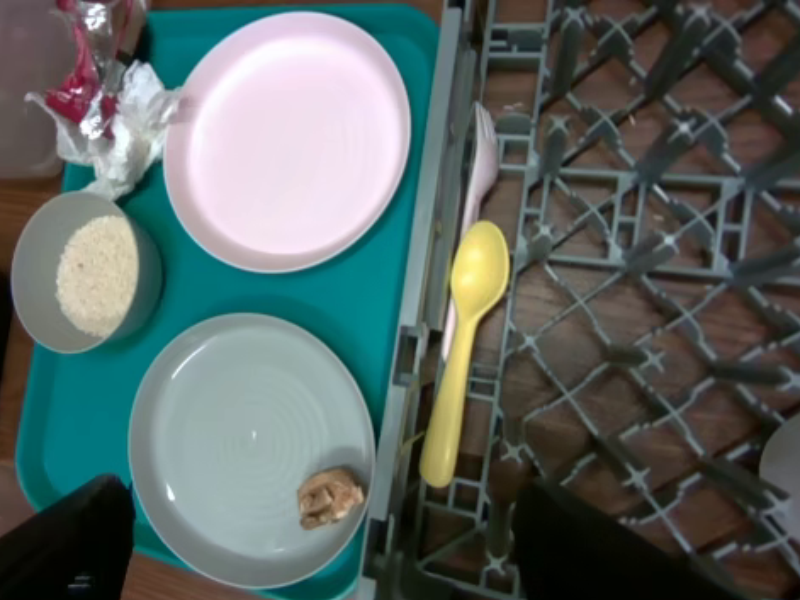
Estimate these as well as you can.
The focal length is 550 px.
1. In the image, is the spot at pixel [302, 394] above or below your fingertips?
Above
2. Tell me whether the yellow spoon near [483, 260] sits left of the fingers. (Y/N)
N
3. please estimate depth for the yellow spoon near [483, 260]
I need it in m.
About 0.305 metres
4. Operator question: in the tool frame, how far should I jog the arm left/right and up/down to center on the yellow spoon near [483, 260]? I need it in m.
0.088 metres to the right, then 0.034 metres down
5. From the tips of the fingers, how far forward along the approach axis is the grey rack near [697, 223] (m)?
About 0.222 metres
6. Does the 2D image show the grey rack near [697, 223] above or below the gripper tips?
Above
